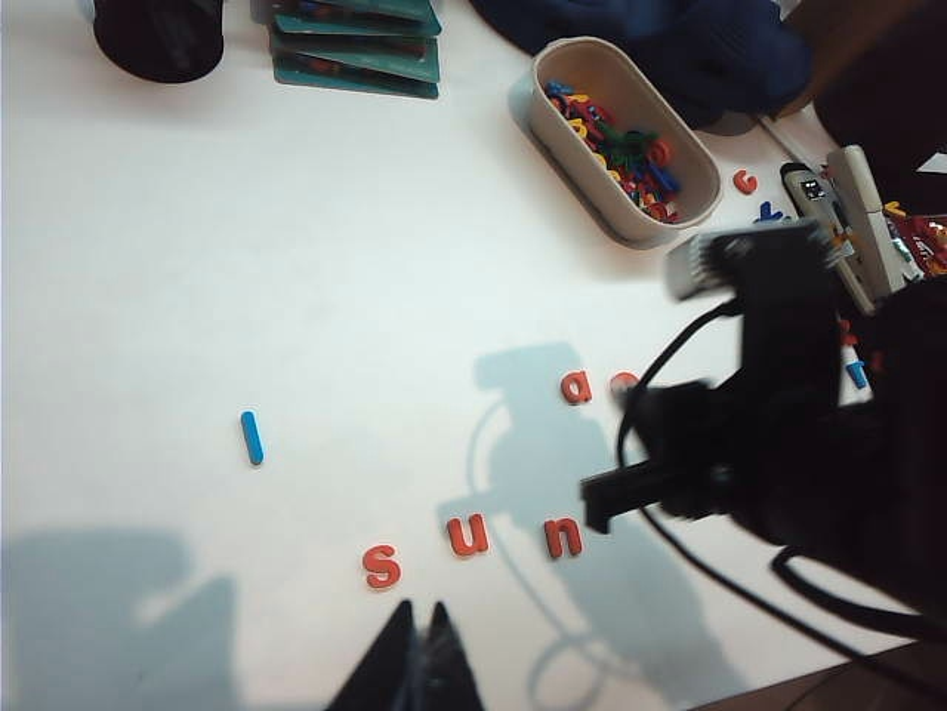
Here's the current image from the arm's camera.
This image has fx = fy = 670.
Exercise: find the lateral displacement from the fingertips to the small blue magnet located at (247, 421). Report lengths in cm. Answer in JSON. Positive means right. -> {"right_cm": -13.4}
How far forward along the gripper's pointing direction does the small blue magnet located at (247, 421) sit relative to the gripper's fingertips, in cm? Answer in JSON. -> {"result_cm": 26.4}
